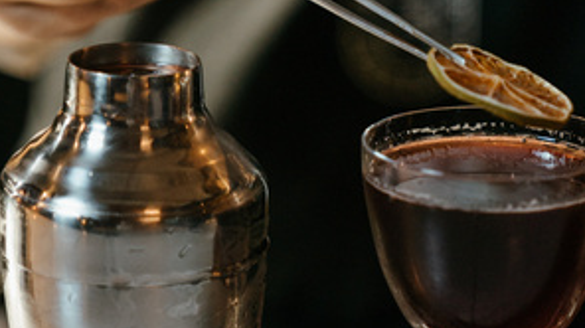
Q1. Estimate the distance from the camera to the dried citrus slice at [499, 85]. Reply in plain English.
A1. Maybe 72.7 centimeters.

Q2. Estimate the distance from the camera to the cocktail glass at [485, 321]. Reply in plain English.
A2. Maybe 70.2 centimeters.

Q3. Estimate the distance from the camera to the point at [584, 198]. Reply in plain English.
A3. Maybe 68.7 centimeters.

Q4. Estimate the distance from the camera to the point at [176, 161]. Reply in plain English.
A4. Maybe 69.0 centimeters.

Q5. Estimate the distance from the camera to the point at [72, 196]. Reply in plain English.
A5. Maybe 68.0 centimeters.

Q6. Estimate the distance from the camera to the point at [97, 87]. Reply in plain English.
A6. Maybe 68.9 centimeters.

